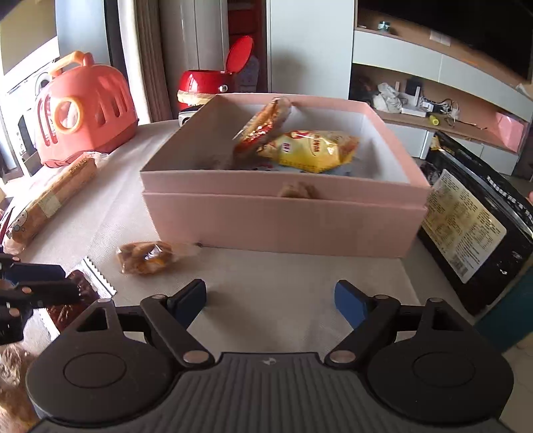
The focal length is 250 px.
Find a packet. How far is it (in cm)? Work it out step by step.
Location: (308, 151)
Endpoints: (257, 150), (354, 152)
Apparent size = sqrt((354 - 257)^2 + (152 - 150)^2) = 97 px
True size ≈ 9.2 cm
Depth = focal length * true size / apparent size = 250 * 9.2 / 97 = 23.7 cm
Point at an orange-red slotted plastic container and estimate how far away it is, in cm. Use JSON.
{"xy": [84, 110], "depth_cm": 24.9}
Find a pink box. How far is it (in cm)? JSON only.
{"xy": [370, 212], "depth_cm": 15.0}
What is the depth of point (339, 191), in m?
0.14
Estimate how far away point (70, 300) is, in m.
0.13
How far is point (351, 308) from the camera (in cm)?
10.5
